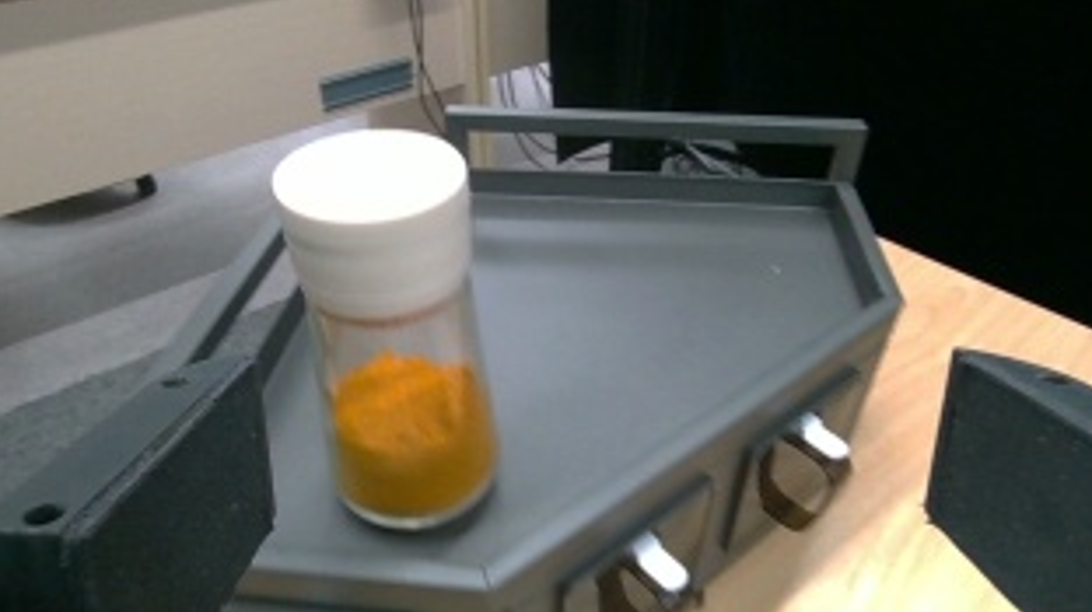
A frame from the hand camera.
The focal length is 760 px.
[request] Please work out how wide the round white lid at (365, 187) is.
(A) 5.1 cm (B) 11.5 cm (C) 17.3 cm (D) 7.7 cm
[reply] A
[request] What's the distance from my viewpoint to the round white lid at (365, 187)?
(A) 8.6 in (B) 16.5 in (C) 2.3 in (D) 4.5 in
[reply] A
